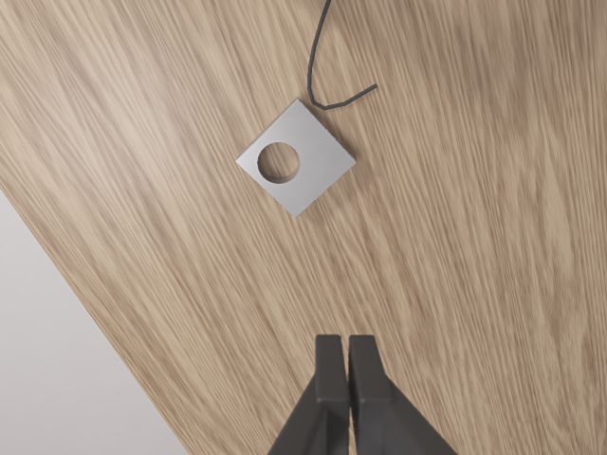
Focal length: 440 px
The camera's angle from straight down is 24°.
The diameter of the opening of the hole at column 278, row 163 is 1.4 inches.
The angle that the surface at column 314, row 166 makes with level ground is 0°.
